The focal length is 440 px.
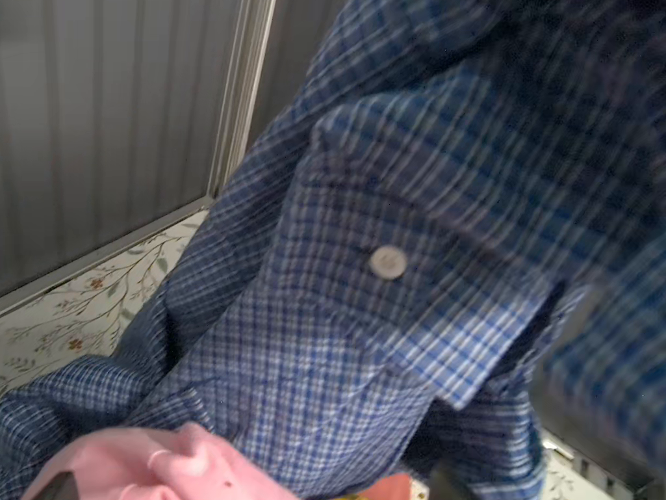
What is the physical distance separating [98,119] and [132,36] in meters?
0.099

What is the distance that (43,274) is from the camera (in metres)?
0.520

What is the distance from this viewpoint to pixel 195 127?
2.133ft

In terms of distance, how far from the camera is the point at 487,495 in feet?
0.660

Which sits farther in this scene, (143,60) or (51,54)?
(143,60)

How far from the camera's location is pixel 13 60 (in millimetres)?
361

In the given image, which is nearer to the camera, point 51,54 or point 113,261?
point 51,54

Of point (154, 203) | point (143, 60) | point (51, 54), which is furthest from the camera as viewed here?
point (154, 203)

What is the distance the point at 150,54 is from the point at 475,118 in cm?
50.8

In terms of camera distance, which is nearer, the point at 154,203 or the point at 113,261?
the point at 113,261

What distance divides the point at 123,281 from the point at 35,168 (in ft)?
0.554

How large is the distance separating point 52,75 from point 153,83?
14.1 cm

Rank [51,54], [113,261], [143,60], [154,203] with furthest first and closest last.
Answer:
[154,203] → [113,261] → [143,60] → [51,54]

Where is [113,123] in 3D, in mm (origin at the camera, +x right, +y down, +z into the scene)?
(-275, -148, 504)

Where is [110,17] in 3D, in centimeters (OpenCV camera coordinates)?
(-23.9, -23.4, 43.0)

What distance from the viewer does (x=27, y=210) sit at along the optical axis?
454 mm

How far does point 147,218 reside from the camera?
2.155 ft

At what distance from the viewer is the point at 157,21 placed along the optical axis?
487 millimetres

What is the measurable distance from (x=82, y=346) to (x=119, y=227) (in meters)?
0.212

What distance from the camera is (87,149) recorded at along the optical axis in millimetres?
487

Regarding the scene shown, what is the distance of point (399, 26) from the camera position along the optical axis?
120mm

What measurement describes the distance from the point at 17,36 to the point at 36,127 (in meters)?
0.090

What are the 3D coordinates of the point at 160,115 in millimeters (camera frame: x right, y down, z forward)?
(-240, -174, 569)
